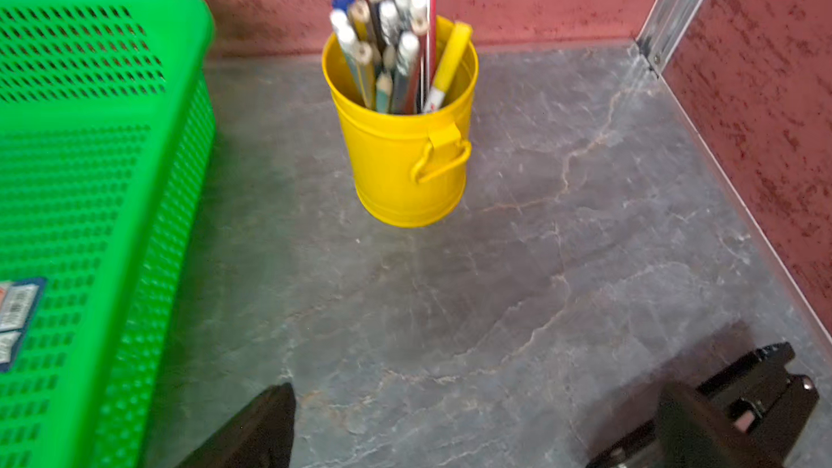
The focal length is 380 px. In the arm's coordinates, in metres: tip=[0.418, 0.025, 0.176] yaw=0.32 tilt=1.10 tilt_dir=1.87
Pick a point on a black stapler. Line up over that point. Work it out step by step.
Black stapler: at (756, 387)
Where the gripper would land: (455, 459)
Gap right in the image ≈ 0.180 m
Gap up in the image ≈ 0.035 m
Image right, in the arm's axes = (cos(yaw), sin(yaw)) = (cos(0.32), sin(0.32)) = (0.949, 0.315)
Image up, in the arm's axes = (-sin(yaw), cos(yaw)) = (-0.315, 0.949)
Move = gap right · image right + gap up · image up = 0.180 · (0.949, 0.315) + 0.035 · (-0.315, 0.949) = (0.160, 0.090) m
Target = tip + move = (0.418, 0.025) + (0.160, 0.090) = (0.578, 0.115) m
Distance to move = √(0.160² + 0.090²) = 0.184 m
Lined up already (within 0.02 m)? 0.184 ≥ 0.02, so no
